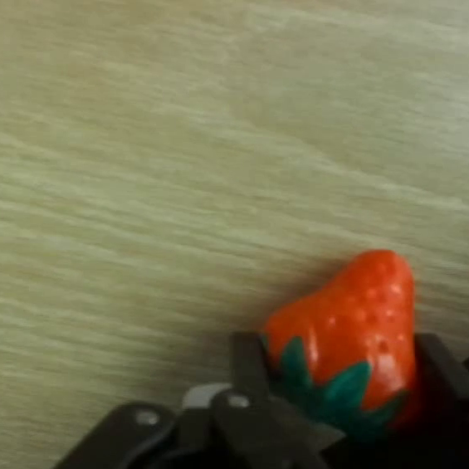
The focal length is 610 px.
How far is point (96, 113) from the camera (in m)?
0.164
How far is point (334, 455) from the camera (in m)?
0.167
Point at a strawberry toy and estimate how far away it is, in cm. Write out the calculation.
Position in the image: (362, 316)
Endpoints: (328, 282), (379, 436)
Size in the image = √((379 - 328)² + (436 - 282)²) = 162 px
True size ≈ 4.1 cm
Depth = focal length · true size / size in the image = 610 · 4.1 / 162 = 15.4 cm
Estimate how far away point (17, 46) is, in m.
0.158
